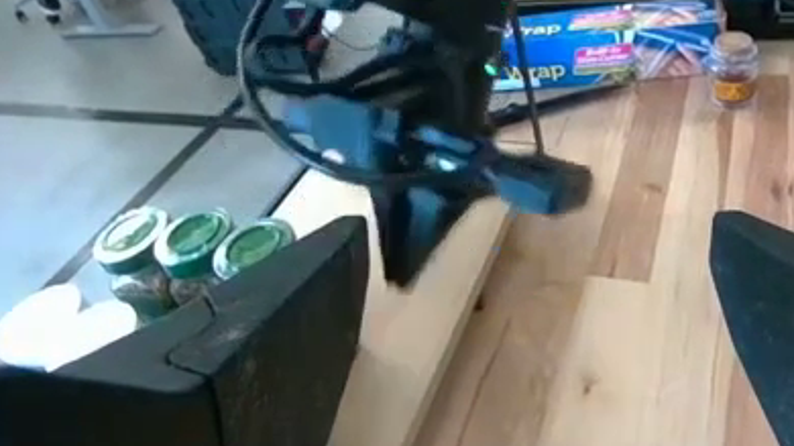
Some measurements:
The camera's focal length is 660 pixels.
How far do the fingertips need to slide left or right to match up with the green-lidded spice jar at (131,235)? A rough figure will do. Tell me briefly.
Answer:
Around 8 inches left.
please estimate depth for the green-lidded spice jar at (131,235)
A rough figure will do. Tell me briefly.
Answer:
Close to 15 inches.
